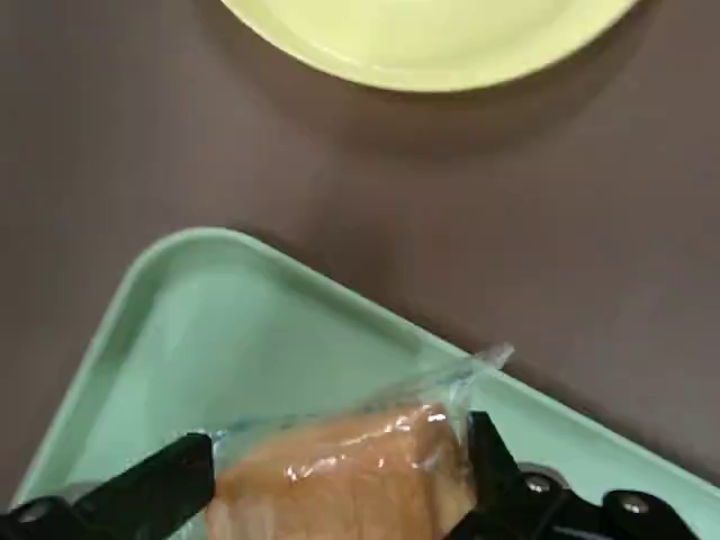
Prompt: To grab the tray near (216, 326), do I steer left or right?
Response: left

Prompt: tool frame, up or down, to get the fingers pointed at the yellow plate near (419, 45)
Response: up

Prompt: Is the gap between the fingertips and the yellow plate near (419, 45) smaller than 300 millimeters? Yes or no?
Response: Yes

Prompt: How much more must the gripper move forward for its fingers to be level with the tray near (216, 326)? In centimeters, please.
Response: 1.3

